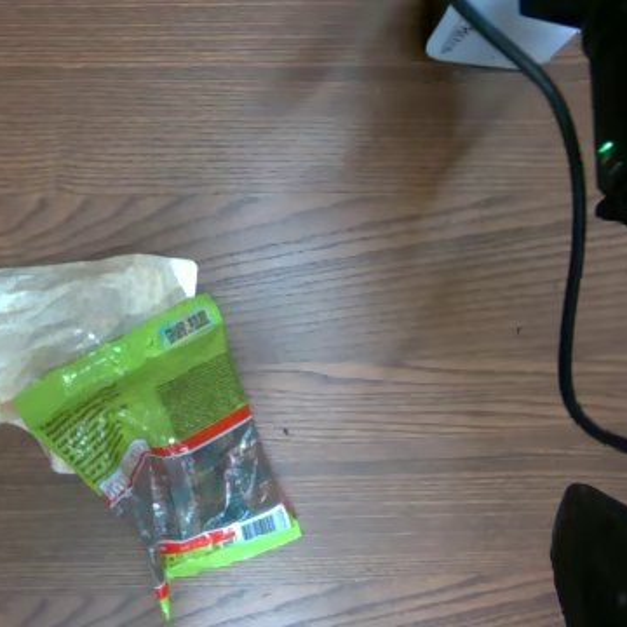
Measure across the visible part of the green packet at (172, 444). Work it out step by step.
Actual span ≈ 18.2 cm
Edge pixels: (108, 343), (243, 558)
Span in the image = √((243 − 108)² + (558 − 343)²) = 254 px
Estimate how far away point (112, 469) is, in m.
0.369
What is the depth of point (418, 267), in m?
0.412
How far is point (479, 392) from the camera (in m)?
0.418
